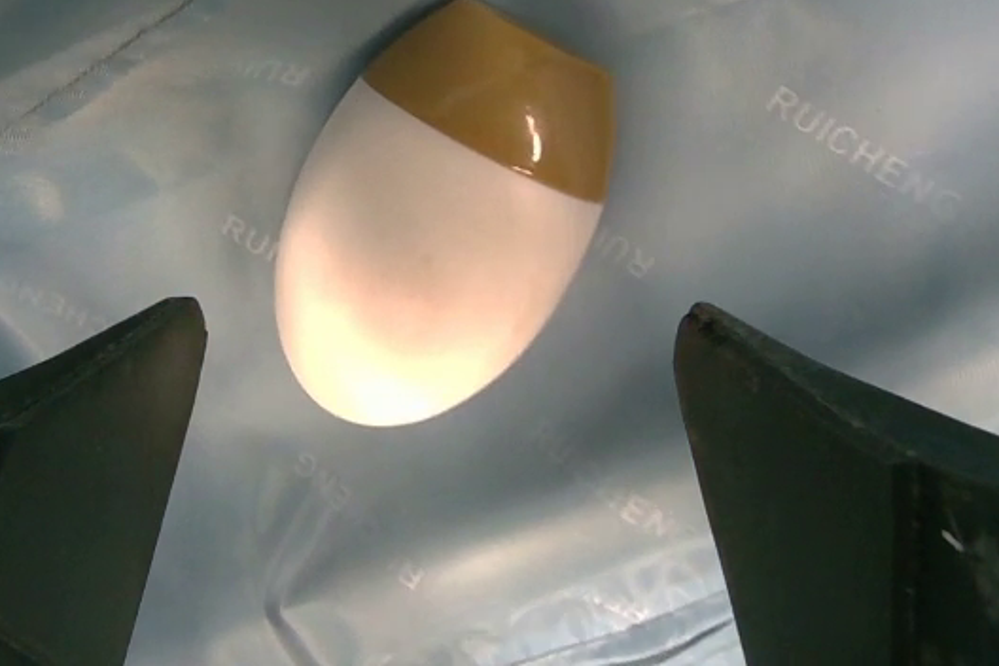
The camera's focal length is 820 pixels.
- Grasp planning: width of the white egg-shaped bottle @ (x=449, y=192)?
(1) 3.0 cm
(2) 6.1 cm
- (2)
